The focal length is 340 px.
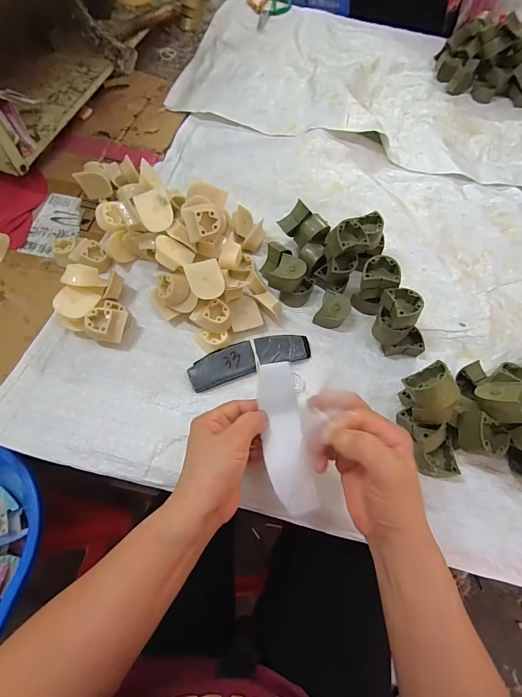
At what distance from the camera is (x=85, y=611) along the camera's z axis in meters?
0.235

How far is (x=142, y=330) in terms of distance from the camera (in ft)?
1.501

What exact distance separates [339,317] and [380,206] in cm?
25.0

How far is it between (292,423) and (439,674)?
0.201 meters

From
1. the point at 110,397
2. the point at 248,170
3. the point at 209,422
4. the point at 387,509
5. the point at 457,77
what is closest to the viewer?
the point at 387,509

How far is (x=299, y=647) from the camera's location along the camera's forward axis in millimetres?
369

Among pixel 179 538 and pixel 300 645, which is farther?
pixel 300 645

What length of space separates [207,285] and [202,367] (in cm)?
10.0

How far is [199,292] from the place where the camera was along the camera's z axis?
41.2 cm

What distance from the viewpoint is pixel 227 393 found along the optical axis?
1.379 ft

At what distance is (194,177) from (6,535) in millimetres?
602

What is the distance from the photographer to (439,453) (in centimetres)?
39.1

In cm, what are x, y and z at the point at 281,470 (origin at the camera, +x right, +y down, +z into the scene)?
(1.9, 11.3, 32.0)

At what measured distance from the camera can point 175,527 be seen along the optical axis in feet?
0.872

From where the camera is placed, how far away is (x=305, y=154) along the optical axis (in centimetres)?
58.9

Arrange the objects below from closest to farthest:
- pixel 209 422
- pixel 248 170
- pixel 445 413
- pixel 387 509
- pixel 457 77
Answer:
pixel 387 509, pixel 209 422, pixel 445 413, pixel 248 170, pixel 457 77

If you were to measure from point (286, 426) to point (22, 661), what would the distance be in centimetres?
24.3

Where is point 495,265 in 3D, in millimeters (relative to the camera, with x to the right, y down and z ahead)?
(370, -132, 544)

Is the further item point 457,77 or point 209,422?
point 457,77

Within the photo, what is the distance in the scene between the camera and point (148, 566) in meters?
0.253

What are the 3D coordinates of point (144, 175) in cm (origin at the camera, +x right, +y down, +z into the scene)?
(-16.3, -24.2, 48.2)

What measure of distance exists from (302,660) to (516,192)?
0.761 metres

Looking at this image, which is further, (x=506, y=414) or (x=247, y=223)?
(x=247, y=223)
